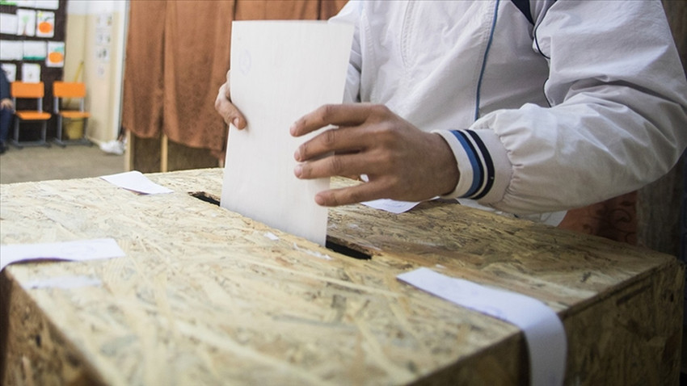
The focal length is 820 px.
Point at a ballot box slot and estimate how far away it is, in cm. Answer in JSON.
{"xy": [329, 243], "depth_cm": 97.2}
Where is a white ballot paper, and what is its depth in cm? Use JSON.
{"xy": [269, 114], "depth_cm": 98.4}
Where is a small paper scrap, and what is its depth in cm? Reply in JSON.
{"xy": [136, 182], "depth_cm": 118.0}
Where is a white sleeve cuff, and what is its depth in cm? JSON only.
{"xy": [478, 165], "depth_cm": 90.1}
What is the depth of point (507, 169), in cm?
91.3
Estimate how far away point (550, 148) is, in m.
0.898
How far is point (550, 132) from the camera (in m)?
0.903
